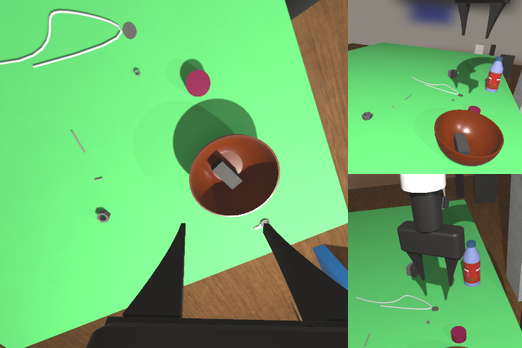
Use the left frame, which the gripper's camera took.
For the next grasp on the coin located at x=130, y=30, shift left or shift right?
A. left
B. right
A. left
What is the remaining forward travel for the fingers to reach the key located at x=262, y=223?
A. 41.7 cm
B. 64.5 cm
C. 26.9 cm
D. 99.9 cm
C. 26.9 cm
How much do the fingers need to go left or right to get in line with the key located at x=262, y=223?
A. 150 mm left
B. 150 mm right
B. 150 mm right
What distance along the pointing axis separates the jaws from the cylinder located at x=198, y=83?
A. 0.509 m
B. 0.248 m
B. 0.248 m
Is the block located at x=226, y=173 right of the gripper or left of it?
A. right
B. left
A. right
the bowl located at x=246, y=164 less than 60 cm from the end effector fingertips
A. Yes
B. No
A. Yes
